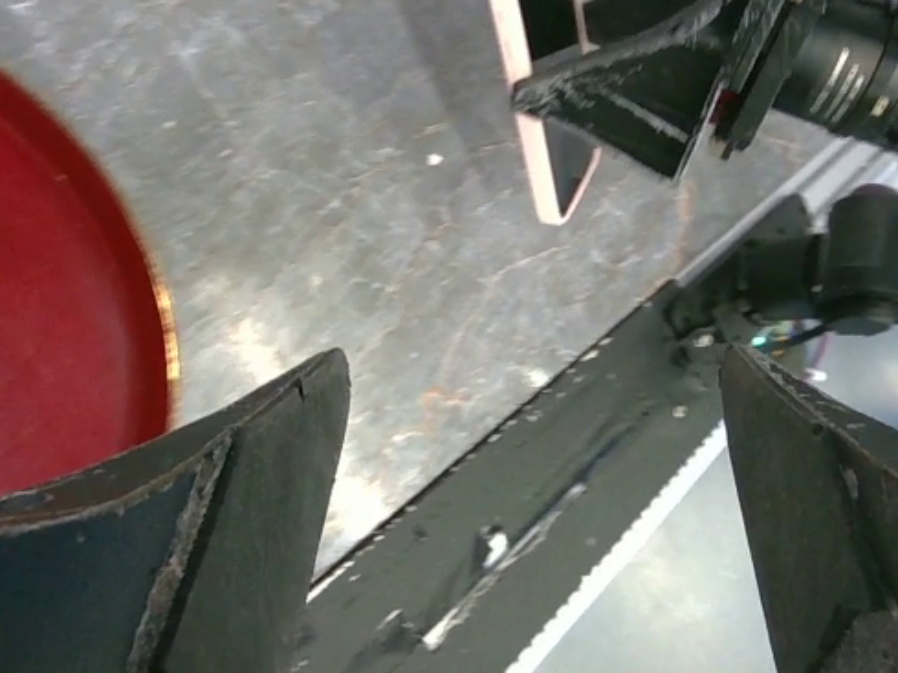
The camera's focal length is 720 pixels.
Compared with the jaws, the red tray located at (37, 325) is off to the left.
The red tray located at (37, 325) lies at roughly 28.3cm from the camera.
